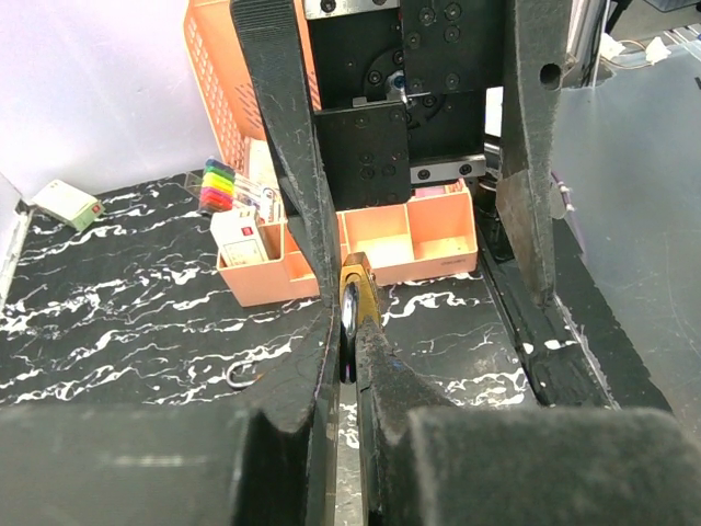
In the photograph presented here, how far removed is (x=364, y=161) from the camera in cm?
20.8

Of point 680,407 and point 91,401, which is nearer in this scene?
point 680,407

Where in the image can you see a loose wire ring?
(242, 376)

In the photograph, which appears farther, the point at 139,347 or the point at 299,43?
the point at 139,347

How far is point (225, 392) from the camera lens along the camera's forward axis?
0.573 metres

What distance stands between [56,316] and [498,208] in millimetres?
707

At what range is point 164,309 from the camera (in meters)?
0.672

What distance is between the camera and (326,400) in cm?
8.3

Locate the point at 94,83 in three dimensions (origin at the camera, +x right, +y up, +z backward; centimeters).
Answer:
(-39.6, 27.7, -73.3)

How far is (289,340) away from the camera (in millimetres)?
613

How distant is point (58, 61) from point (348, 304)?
767 millimetres

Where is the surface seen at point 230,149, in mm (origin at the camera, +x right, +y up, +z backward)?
(-181, 171, -720)

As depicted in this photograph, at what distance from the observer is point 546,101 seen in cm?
16.5

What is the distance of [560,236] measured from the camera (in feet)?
2.123

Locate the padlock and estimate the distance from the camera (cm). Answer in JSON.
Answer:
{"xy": [352, 296], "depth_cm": 15.2}

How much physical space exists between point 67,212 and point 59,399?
324 millimetres

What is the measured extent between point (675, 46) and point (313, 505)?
1.080 meters

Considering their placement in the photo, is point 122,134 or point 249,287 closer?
point 249,287

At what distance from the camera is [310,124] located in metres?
0.167
